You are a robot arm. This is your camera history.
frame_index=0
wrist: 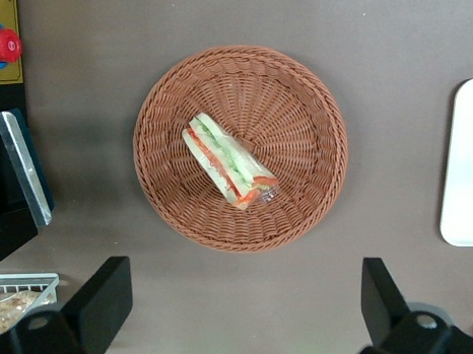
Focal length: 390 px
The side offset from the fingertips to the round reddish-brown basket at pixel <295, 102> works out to 3.9cm to the right.
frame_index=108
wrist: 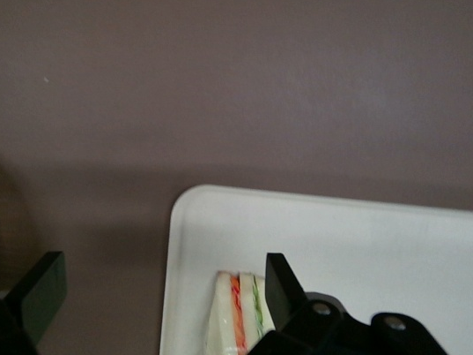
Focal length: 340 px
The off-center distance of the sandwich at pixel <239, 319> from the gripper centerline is 5.3cm to the right.
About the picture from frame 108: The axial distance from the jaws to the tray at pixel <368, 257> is 13.5cm.
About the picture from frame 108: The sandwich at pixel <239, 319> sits 29.4cm from the camera.
